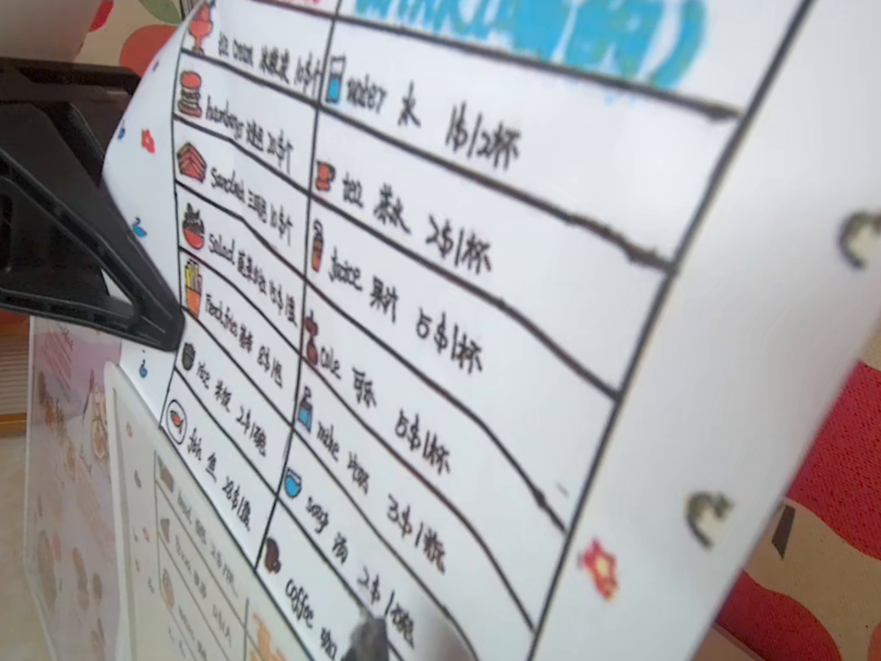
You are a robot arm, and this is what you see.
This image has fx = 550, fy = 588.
the hand-drawn table menu located at <459, 144> forward separation from fingertips along the approach axis: 0.028 m
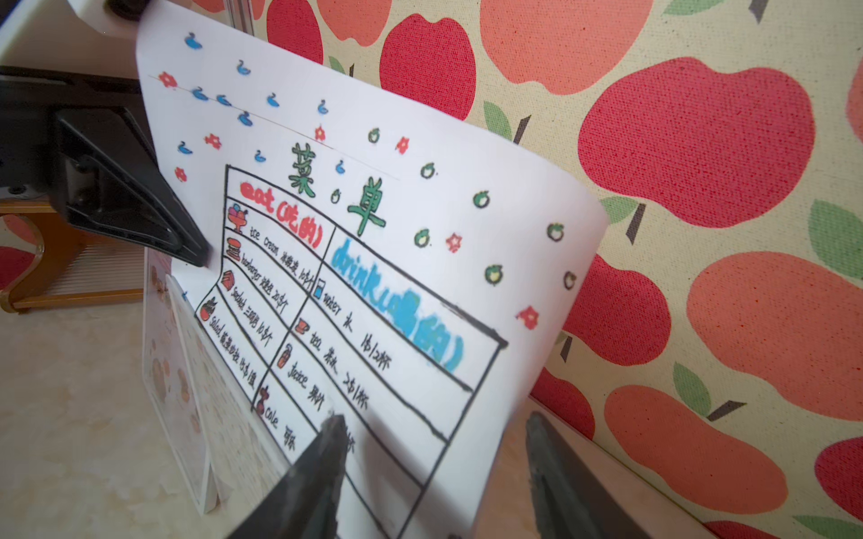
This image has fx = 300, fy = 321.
the hand-drawn table menu located at <382, 293> forward separation from fingertips along the approach axis: 0.040 m
